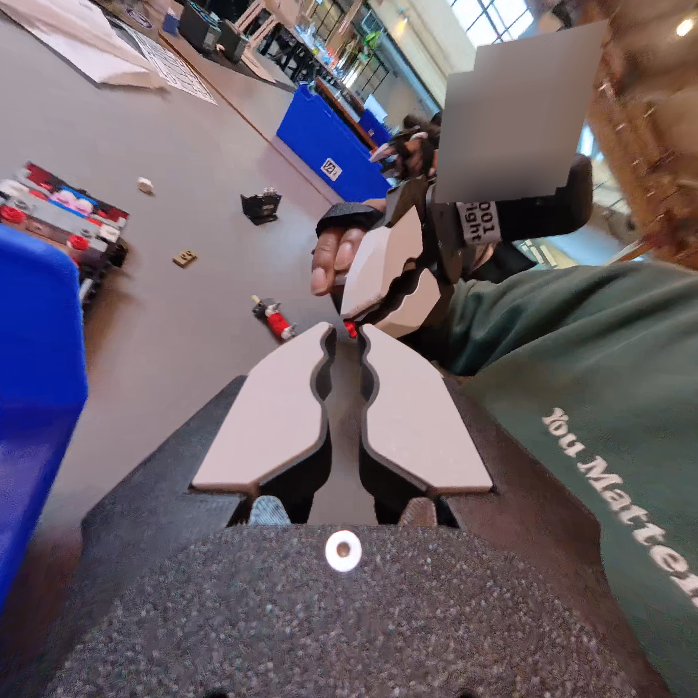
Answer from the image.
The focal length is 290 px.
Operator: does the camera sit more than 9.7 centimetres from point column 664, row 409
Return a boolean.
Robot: True
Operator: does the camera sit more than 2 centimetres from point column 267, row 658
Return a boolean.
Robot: True
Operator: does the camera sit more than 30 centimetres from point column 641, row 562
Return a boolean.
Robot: False
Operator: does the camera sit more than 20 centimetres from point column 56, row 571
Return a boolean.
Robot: False
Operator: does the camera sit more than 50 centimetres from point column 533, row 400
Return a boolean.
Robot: False
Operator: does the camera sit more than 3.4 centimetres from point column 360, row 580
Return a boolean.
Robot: True
